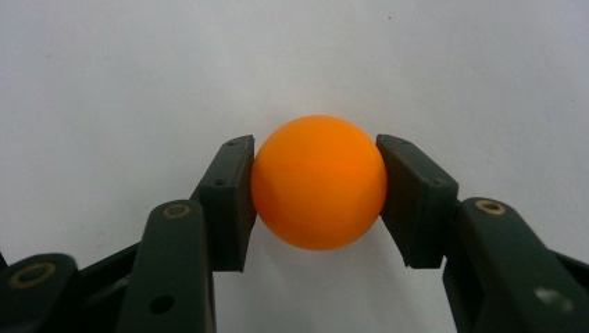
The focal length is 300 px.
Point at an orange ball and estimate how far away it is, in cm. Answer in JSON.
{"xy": [317, 172], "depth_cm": 8.7}
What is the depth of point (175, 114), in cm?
12.3
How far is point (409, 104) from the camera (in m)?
0.123
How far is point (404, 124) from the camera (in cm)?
12.3
